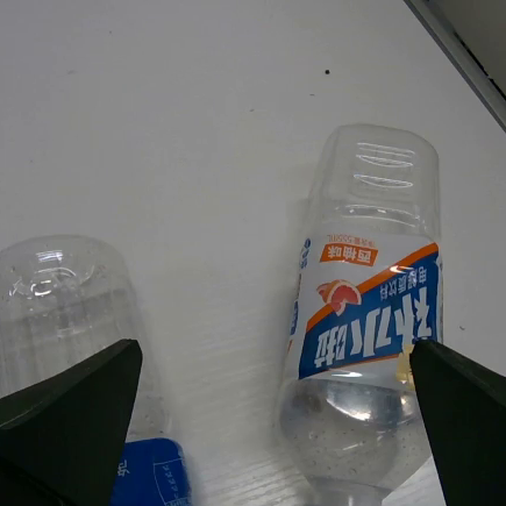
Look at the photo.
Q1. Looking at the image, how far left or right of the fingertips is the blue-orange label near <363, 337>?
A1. 3.3 cm right.

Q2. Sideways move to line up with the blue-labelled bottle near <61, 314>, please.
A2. 11.2 cm left.

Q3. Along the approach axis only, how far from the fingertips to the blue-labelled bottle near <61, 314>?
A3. Around 6.3 cm.

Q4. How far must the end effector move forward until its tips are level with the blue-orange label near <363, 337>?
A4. Around 1.6 cm.

